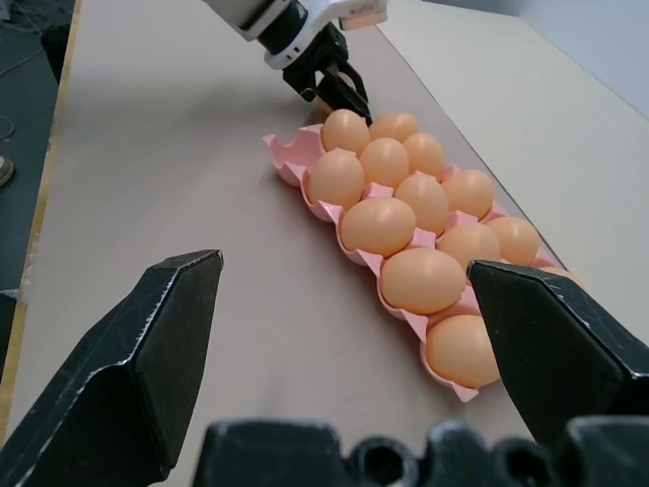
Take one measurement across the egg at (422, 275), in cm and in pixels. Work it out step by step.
Actual span: about 3.9 cm
Endpoints: (422, 248), (422, 314)
Span in the image = 314 - 248 = 66 px
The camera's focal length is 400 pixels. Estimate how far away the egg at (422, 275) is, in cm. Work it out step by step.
Distance = focal length * actual span / span in the image = 400 * 3.9 / 66 = 23.6 cm
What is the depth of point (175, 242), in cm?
26.1
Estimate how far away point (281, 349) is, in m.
0.228
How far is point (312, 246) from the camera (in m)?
0.288
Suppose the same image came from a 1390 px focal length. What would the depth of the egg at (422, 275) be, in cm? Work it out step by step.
Distance = focal length * actual span / span in the image = 1390 * 3.9 / 66 = 82.1 cm
